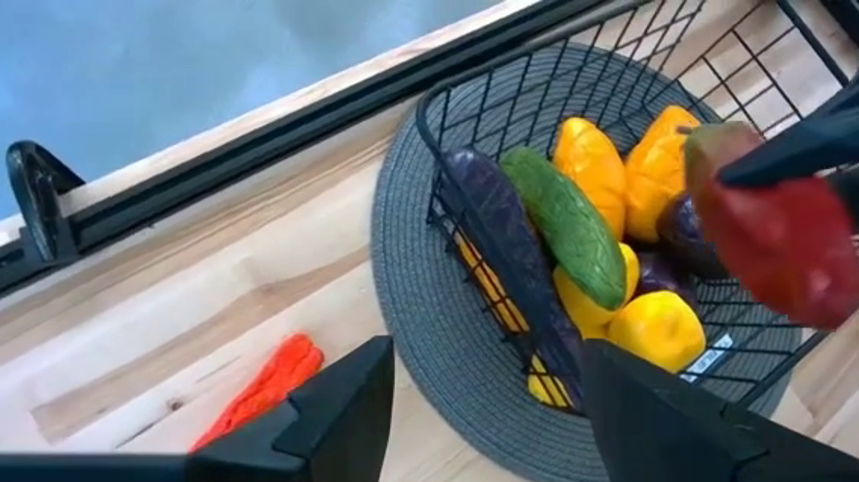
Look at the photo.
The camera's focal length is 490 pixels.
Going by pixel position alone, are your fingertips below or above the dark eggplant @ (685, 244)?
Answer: The fingertips appear below the dark eggplant @ (685, 244) in the frame.
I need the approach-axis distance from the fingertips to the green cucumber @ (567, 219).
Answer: I'd say 18.1cm.
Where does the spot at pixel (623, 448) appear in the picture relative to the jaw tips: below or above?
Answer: The spot at pixel (623, 448) appears below the jaw tips in the picture.
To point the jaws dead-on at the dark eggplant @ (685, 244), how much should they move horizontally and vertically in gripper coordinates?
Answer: The gripper should go 14.2cm to the right and 3.4cm down.
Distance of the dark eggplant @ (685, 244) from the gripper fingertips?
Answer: That's about 25.7cm.
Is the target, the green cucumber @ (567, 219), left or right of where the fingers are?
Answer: Should be right.
